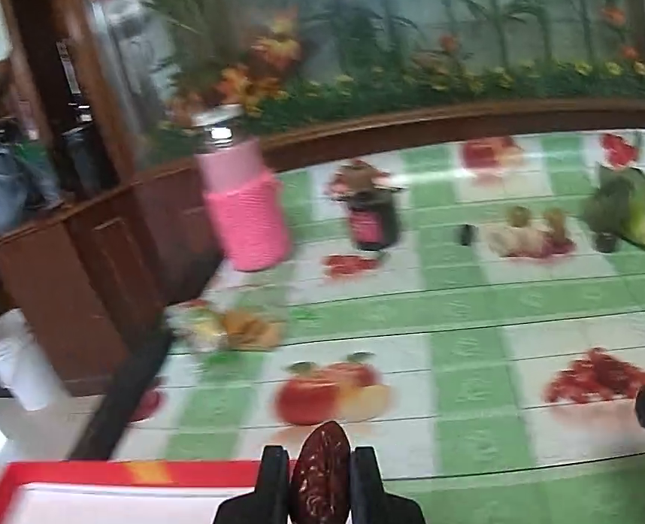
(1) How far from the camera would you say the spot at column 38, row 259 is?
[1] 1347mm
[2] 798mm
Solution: [1]
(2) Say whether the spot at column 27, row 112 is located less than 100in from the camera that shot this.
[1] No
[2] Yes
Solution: [2]
